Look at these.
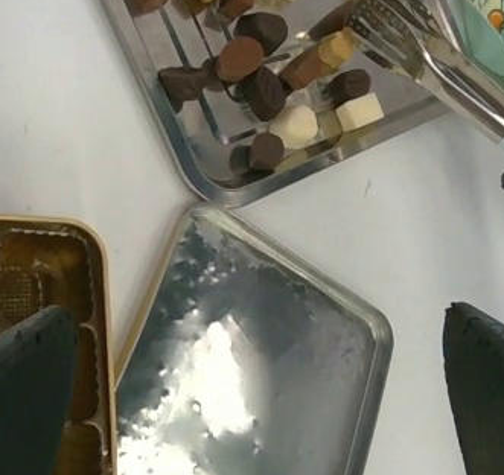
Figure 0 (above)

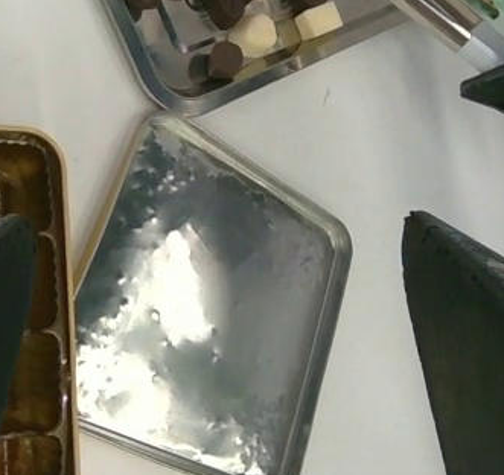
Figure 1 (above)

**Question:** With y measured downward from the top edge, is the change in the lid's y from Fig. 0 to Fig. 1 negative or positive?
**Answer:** negative

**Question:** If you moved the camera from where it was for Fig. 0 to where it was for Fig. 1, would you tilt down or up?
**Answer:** down

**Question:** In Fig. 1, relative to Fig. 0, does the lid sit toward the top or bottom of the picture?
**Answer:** top

